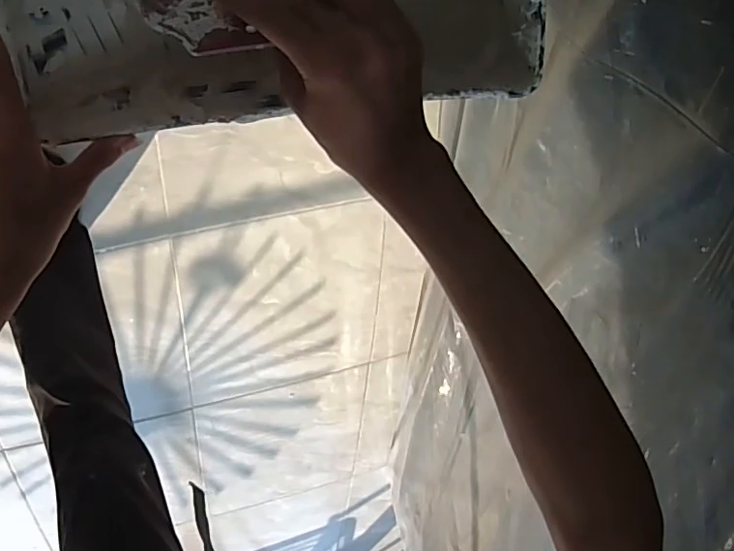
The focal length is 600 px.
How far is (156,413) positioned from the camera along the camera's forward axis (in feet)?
3.589

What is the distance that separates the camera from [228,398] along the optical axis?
1.177 metres

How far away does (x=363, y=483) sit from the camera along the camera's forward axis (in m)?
1.548

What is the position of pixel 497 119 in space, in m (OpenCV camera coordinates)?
(0.199, -0.218, 0.825)

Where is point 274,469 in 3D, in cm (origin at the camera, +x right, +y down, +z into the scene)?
(-20.8, 46.5, 137.1)

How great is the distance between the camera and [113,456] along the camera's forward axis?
49.5cm

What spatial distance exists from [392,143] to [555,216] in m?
0.470

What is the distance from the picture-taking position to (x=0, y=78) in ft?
0.902

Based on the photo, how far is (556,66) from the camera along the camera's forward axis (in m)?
0.662

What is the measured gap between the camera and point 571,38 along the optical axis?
2.010 ft

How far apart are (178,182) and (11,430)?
598 millimetres

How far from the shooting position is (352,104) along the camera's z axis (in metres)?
0.299

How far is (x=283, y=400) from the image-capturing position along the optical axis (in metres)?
1.256

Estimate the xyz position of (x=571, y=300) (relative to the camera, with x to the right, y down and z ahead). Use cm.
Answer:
(26.0, 2.6, 71.3)

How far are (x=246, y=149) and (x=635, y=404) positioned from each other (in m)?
0.667
